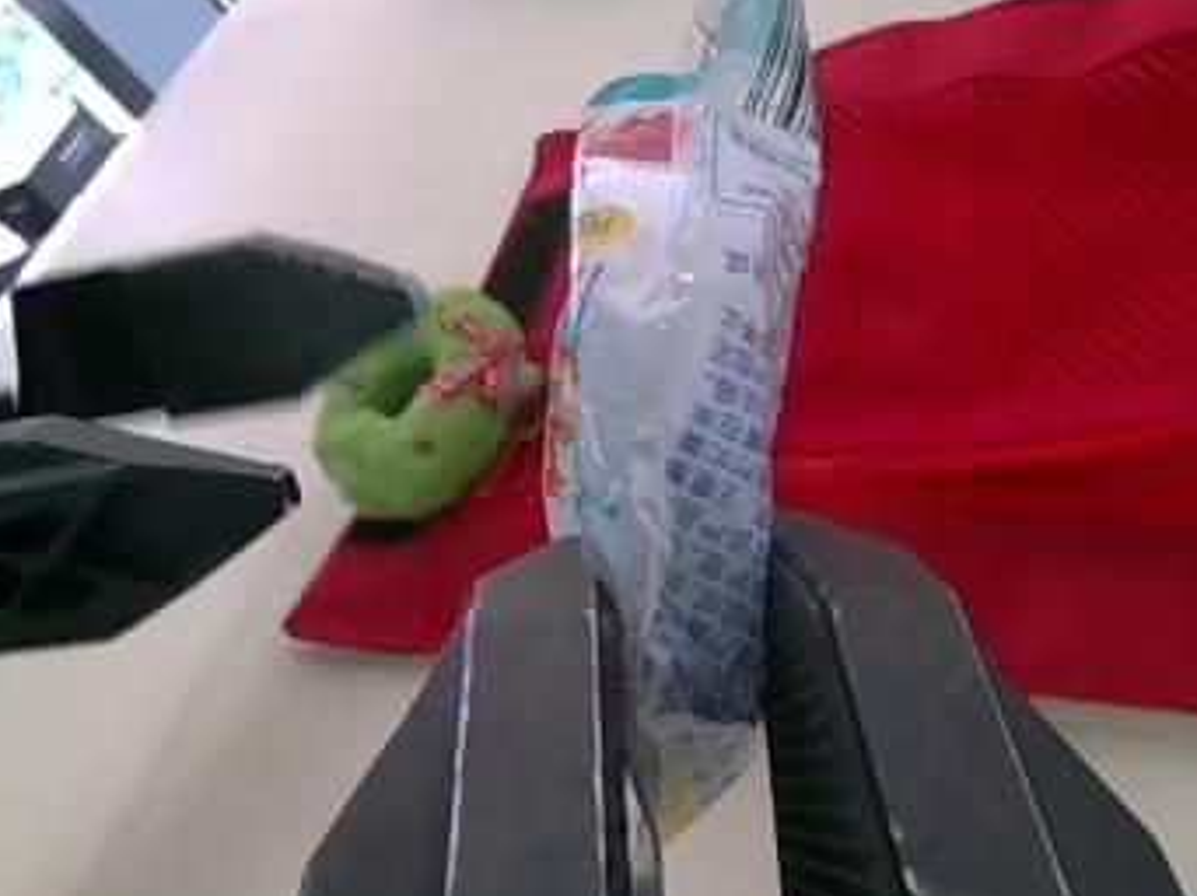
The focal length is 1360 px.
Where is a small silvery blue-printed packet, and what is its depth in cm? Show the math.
Pixel: (701, 155)
Edge pixels: (572, 284), (791, 308)
Apparent span = sqrt((791 - 572)^2 + (308 - 284)^2) = 220 px
Actual span ≈ 1.5 cm
Depth = focal length * actual span / apparent span = 1360 * 1.5 / 220 = 9.3 cm
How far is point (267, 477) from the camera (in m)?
0.169
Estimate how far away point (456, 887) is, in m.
0.063
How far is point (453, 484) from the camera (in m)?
0.341
